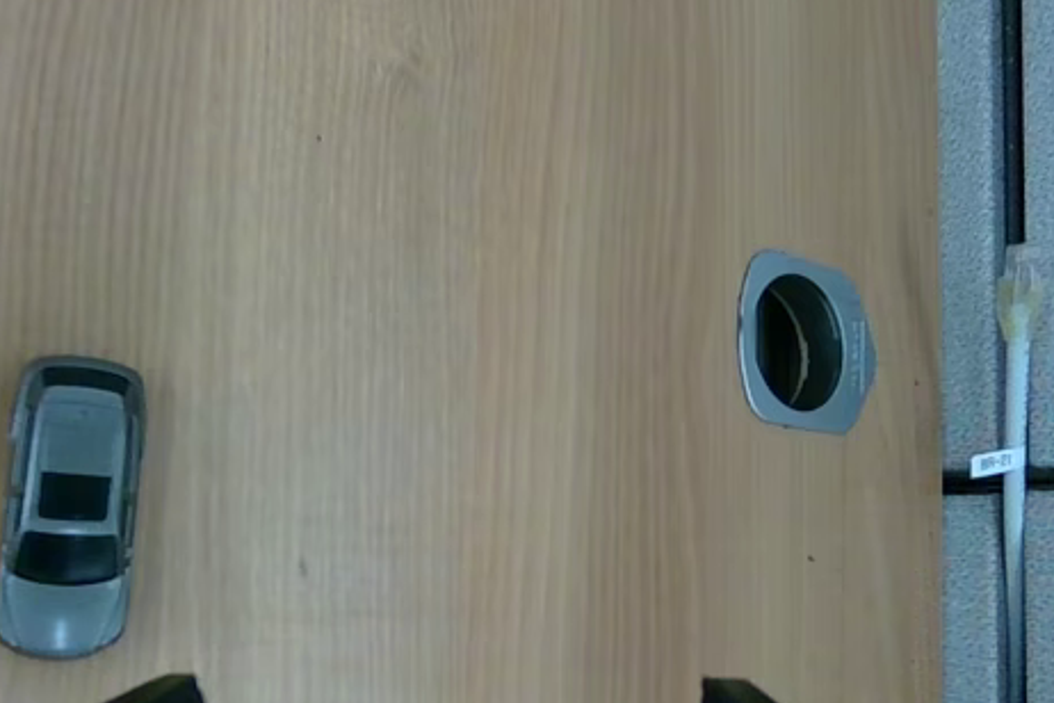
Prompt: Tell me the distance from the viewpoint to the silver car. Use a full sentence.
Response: The depth of the silver car is 191 mm.

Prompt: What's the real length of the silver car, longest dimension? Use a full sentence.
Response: Lengthwise, the silver car comes in at around 66 mm.

